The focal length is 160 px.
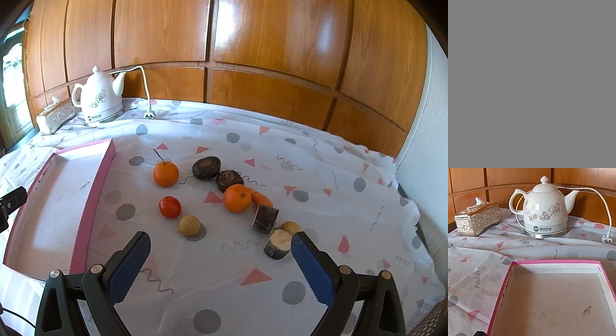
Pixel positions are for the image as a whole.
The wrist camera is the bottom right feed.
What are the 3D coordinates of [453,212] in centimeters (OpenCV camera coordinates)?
(-58.5, -31.5, 105.0)

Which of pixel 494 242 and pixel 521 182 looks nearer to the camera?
pixel 494 242

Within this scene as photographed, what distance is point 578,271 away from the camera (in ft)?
1.053

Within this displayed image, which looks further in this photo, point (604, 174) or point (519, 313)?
point (604, 174)

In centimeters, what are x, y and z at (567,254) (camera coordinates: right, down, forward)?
(8.8, 0.6, 39.0)

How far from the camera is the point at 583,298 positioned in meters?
0.258

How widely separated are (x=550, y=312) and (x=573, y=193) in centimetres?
38.4

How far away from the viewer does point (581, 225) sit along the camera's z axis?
21.55 inches

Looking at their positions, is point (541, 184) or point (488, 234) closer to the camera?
point (541, 184)

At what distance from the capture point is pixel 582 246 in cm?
39.0

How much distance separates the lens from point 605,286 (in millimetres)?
260

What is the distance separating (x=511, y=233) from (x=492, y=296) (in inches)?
12.04

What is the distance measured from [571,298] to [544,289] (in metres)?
0.054

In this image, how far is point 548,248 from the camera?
1.334 ft

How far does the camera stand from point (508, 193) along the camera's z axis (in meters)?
0.719

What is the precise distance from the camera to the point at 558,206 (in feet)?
1.524

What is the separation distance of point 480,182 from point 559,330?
2.694 feet
